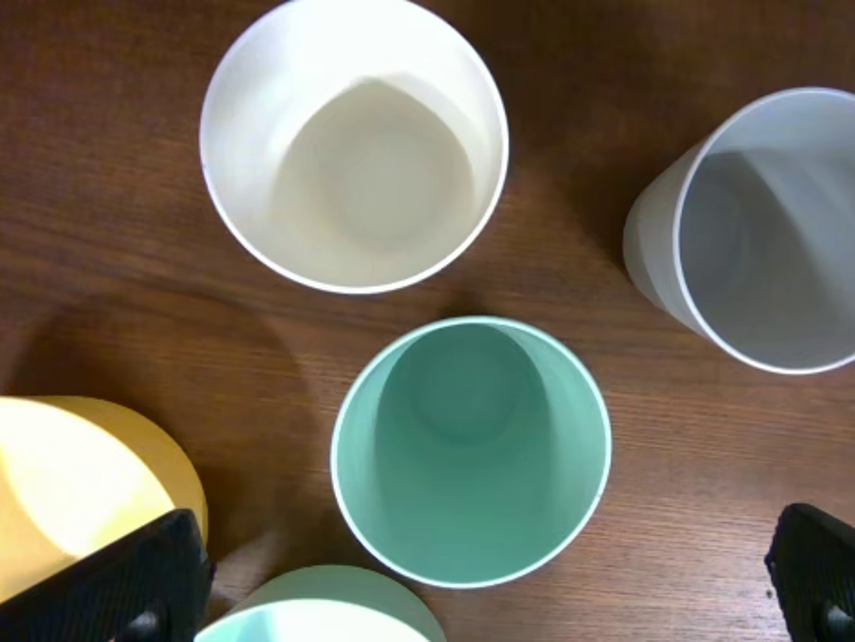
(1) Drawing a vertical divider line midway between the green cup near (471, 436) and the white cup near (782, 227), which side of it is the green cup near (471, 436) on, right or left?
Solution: Left.
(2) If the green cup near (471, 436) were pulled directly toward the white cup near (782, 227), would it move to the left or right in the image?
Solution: Right.
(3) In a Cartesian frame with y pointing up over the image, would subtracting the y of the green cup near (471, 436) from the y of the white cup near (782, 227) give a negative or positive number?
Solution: Positive.
